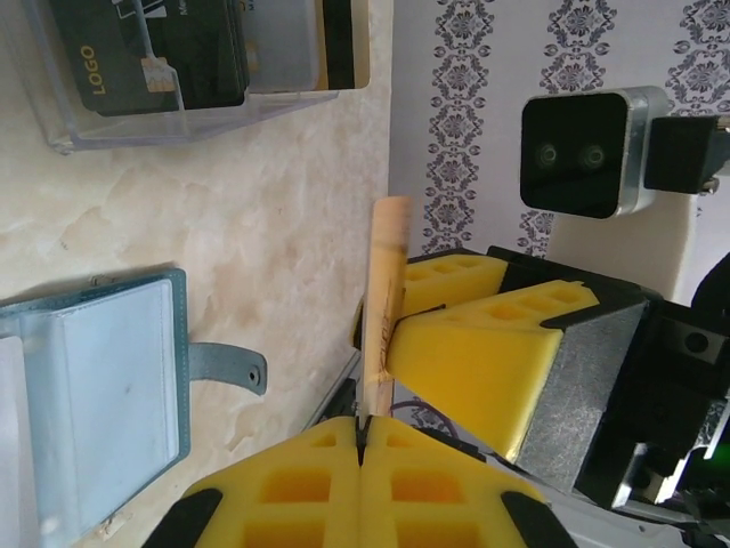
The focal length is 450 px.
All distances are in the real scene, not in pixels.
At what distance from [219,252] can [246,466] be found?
8.03 inches

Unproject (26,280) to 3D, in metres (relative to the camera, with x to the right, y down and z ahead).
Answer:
(-0.115, 0.001, 0.154)

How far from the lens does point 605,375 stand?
0.12 m

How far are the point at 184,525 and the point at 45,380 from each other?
133 millimetres

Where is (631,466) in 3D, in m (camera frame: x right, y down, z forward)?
(0.083, 0.057, 0.135)

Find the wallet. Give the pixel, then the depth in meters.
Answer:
(92, 389), 0.174 meters

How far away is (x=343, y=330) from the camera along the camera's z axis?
19.18 inches

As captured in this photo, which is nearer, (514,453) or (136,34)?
(514,453)

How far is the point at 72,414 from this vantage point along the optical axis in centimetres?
16.7

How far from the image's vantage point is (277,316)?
0.34 m

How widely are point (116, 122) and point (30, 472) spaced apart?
13.3 centimetres

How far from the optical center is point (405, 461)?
0.07 m

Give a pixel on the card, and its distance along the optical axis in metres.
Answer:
[387,287], 0.105 metres

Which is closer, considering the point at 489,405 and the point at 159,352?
the point at 489,405

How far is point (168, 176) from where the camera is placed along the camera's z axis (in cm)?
21.2

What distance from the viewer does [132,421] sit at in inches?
7.75

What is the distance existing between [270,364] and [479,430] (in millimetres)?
249

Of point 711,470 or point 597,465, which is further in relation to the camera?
point 711,470

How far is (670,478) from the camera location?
0.14 meters
